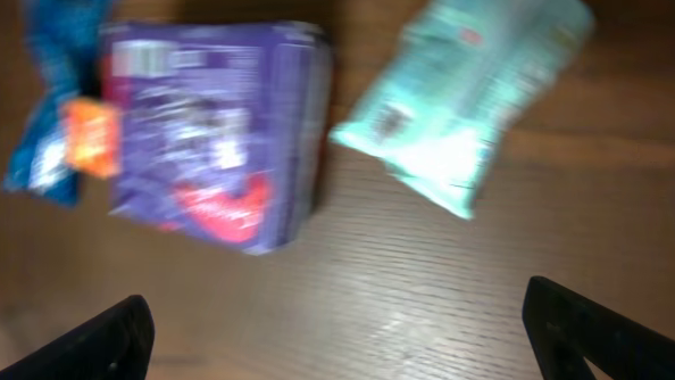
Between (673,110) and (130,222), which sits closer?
(673,110)

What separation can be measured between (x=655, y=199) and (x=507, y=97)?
0.087m

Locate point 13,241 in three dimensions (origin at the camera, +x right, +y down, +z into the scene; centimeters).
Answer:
(-36.4, 5.8, 40.1)

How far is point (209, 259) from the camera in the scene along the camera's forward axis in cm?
29.9

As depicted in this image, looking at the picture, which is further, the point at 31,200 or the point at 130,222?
the point at 31,200

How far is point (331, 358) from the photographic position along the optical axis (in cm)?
27.1

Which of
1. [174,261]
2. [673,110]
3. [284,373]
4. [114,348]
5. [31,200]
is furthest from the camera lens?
[31,200]

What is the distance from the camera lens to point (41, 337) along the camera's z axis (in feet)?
1.344

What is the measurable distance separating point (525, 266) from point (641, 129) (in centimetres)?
9.0

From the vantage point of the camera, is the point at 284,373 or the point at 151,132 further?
the point at 284,373

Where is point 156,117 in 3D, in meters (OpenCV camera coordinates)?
(-0.110, -0.044, 0.219)

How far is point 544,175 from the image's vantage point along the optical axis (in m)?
0.201

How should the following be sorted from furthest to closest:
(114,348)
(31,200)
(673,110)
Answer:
(31,200)
(673,110)
(114,348)

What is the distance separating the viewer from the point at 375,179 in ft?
0.775

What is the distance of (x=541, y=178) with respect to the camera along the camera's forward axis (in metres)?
0.202

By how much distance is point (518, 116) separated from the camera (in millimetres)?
201

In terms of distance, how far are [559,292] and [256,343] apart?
0.853 feet

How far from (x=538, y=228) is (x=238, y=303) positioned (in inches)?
8.72

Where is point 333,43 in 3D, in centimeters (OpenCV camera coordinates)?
(-0.3, -9.3, 23.2)

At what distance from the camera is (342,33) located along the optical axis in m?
0.229

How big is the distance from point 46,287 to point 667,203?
0.533 metres

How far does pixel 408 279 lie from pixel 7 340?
1.661ft

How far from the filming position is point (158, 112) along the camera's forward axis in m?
0.217
